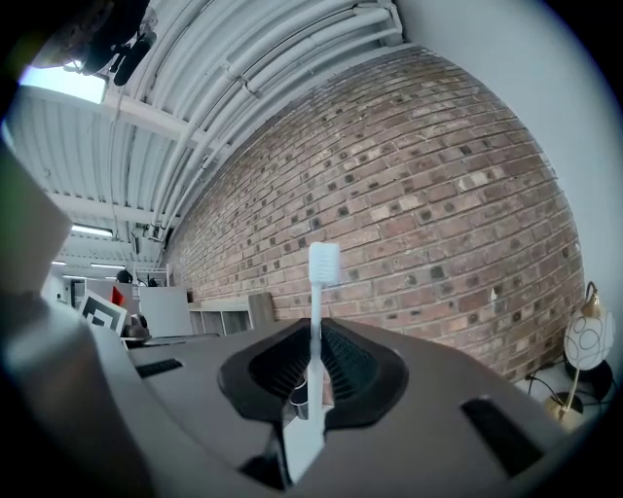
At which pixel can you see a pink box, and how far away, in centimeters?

I can't spot any pink box.

Give me the depth of the spot at (210, 228). Report lengths in centimeters. Tell me briefly.

Approximately 112.9 centimetres.

Find the toothbrush and give the pixel.

(320, 268)

